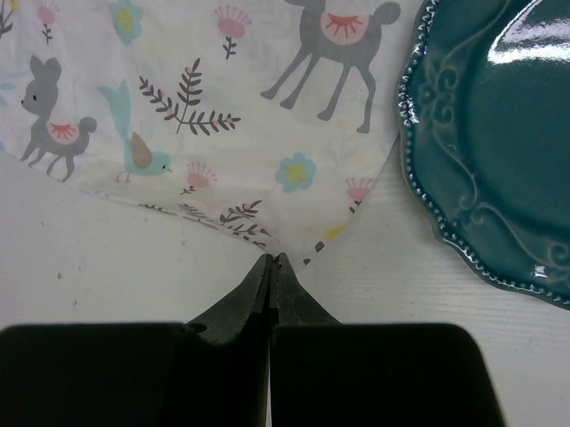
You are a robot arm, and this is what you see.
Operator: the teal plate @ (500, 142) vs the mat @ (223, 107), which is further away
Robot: The mat
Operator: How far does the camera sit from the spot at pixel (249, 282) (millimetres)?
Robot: 108mm
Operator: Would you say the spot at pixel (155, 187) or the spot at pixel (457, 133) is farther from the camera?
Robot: The spot at pixel (155, 187)
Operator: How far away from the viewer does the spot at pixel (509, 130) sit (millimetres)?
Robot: 189mm
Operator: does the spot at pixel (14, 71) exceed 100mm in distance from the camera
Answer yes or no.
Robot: Yes
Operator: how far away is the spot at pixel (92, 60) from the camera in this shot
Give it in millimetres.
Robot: 247mm
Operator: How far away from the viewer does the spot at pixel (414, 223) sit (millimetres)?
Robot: 217mm
